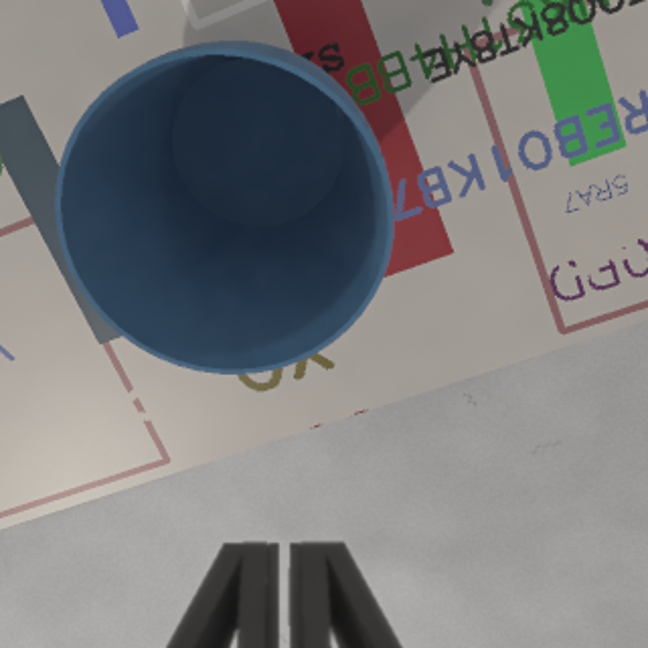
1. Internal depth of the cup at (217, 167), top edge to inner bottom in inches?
2.1 inches
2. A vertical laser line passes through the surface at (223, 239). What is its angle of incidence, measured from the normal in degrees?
76°
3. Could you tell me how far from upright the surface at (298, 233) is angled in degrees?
15°
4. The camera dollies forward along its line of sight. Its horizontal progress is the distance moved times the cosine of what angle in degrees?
66°
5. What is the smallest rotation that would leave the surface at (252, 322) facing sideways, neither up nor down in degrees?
7°
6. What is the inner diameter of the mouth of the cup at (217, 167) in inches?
2.2 inches
